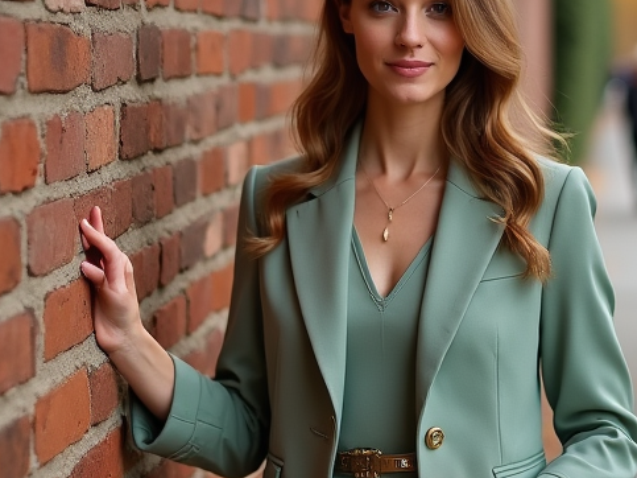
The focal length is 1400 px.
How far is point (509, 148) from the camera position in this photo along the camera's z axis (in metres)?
2.52

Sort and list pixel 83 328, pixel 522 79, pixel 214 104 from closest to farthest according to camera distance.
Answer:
pixel 83 328
pixel 522 79
pixel 214 104

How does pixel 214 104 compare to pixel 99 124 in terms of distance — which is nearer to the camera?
pixel 99 124

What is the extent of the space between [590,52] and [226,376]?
24321mm

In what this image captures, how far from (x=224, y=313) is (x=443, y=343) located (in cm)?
108

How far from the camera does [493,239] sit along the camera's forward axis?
2.42m

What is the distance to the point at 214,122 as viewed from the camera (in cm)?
308

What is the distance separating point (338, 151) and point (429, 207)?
230 mm

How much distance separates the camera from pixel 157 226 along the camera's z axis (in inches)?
104

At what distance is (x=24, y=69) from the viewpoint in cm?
190

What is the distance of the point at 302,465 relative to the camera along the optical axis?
2.43 metres

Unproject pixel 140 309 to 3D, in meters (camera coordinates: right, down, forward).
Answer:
(-0.31, 0.12, 2.50)

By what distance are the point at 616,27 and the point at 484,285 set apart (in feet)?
198

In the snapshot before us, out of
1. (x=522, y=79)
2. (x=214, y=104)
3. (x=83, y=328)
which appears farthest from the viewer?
(x=214, y=104)

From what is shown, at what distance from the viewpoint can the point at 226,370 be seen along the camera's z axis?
2.61m

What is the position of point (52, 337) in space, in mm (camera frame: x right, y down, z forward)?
(-381, 141, 2029)

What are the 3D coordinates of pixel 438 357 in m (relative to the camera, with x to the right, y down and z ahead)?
(0.20, 0.20, 2.33)

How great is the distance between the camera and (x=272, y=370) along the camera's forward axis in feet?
8.21

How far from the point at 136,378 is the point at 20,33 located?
712mm

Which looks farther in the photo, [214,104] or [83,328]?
[214,104]

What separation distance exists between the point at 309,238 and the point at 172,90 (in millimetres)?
432

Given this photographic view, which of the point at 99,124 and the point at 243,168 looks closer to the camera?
the point at 99,124

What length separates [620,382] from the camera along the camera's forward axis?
2460mm
